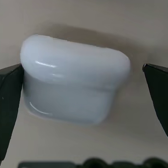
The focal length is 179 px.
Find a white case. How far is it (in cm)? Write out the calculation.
Location: (74, 83)
Edge pixels: (24, 72), (116, 90)
Size in the image = √((116 − 24)² + (90 − 72)²) = 94 px
Physical size ≈ 4.7 cm
Distance from the camera = focal length × physical size ÷ size in the image = 179 × 4.7 ÷ 94 = 9.0 cm
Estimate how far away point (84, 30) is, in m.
0.100
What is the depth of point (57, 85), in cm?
8.6
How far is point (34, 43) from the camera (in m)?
0.082
